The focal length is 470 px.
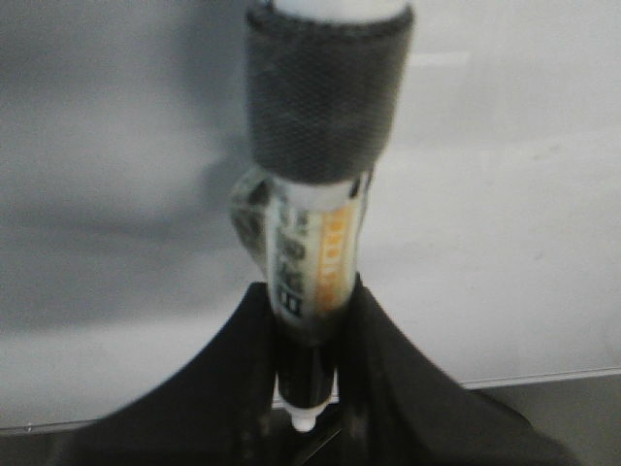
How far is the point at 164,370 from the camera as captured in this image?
0.269m

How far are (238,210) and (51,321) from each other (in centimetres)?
13.5

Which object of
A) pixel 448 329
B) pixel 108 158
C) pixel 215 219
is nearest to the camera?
pixel 108 158

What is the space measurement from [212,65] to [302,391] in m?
0.080

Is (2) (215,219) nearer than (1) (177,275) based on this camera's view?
Yes

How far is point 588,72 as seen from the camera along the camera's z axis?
114 millimetres

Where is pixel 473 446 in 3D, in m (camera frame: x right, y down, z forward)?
(0.020, 0.030, 0.060)

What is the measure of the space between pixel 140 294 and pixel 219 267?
0.037 metres

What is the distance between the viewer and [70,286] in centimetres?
17.3

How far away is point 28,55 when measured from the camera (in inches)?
3.71

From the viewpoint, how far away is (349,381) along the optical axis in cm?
10.1

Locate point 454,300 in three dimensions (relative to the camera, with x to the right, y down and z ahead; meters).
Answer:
(0.069, 0.043, 0.229)

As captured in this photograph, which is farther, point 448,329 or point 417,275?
point 448,329

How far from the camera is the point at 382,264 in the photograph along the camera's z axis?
18.8 centimetres

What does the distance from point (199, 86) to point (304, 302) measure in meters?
0.052

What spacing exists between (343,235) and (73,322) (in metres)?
0.159

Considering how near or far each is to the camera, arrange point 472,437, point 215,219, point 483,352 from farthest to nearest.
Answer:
point 483,352 > point 215,219 > point 472,437

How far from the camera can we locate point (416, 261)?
0.189 m

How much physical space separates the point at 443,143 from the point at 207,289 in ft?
0.360

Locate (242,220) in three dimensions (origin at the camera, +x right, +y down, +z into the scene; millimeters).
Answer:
(-16, 2, 108)

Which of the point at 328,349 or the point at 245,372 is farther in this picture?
the point at 328,349

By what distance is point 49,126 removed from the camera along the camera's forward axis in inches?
4.30

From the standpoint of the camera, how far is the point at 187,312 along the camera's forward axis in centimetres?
20.6
